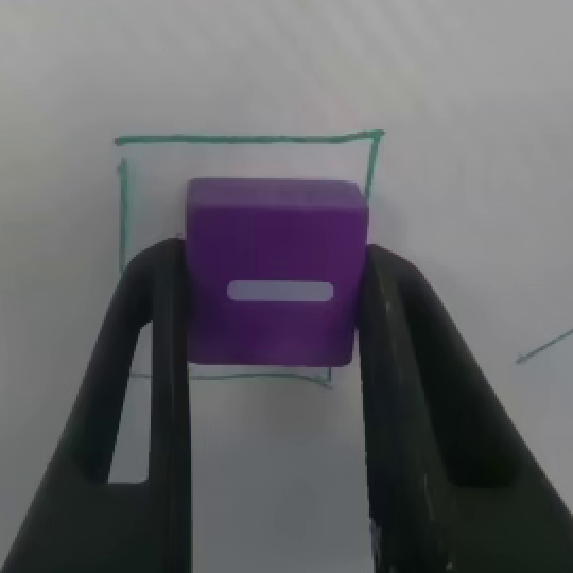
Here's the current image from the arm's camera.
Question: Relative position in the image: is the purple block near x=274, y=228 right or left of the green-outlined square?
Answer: Right

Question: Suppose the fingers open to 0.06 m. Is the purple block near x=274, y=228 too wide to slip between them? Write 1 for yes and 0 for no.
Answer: 0

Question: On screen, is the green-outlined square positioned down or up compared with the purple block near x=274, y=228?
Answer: Up

